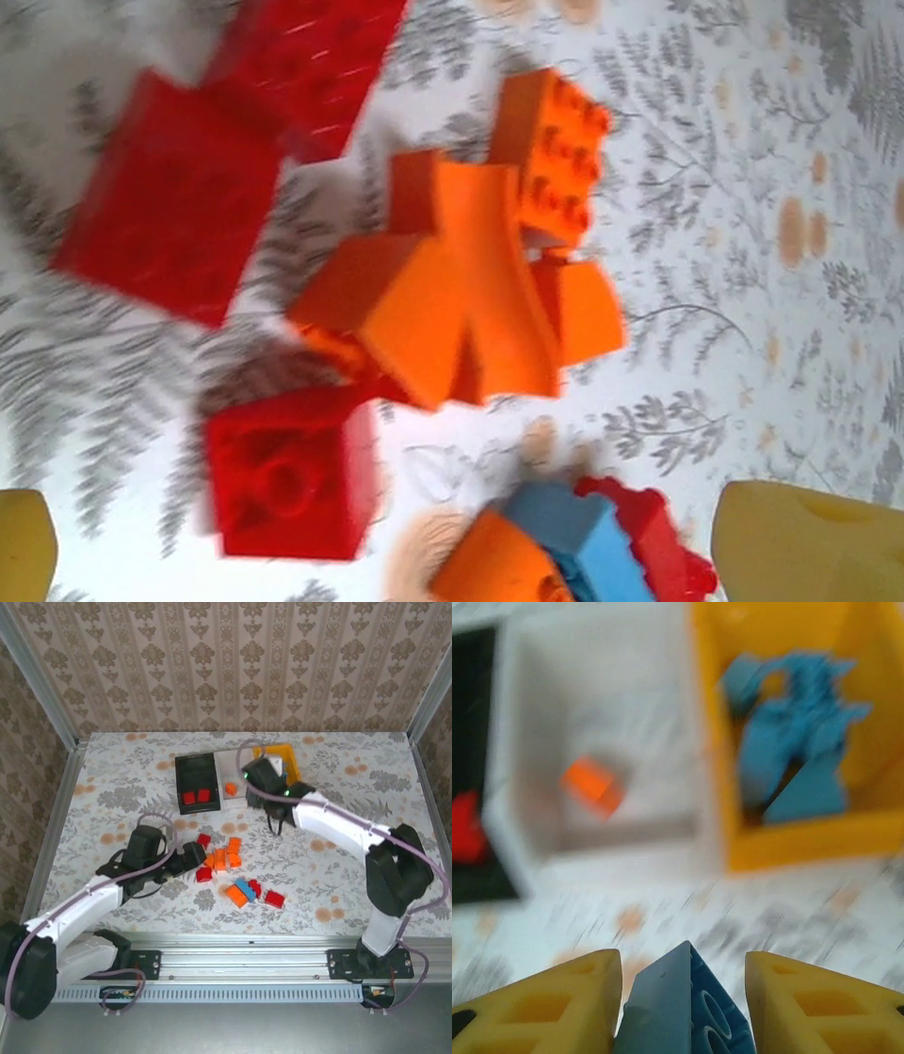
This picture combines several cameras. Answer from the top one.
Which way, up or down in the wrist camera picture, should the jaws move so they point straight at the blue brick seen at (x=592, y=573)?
down
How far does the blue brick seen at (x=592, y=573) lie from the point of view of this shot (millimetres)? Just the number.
200
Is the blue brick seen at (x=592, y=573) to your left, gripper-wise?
No
